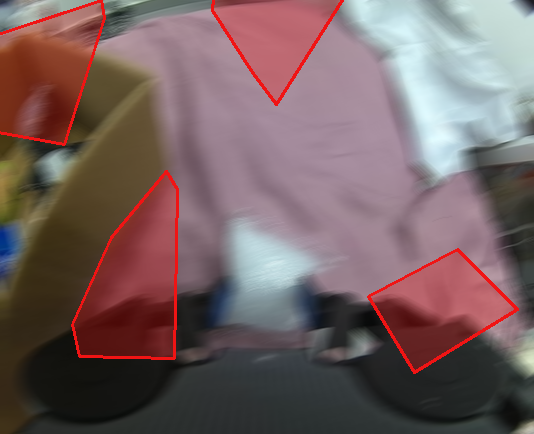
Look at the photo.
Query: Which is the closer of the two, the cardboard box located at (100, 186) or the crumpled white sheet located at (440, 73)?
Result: the cardboard box
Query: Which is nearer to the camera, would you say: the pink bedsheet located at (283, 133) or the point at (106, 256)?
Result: the point at (106, 256)
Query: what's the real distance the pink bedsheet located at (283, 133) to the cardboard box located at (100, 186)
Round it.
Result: 17 centimeters
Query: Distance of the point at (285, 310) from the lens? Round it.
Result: 14 centimeters
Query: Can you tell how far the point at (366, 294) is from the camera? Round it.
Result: 20 centimeters
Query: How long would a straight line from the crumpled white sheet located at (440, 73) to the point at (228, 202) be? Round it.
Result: 53 centimeters
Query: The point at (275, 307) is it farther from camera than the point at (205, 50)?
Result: no
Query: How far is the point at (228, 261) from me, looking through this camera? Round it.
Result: 15 centimeters
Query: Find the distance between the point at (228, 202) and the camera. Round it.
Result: 18 centimeters
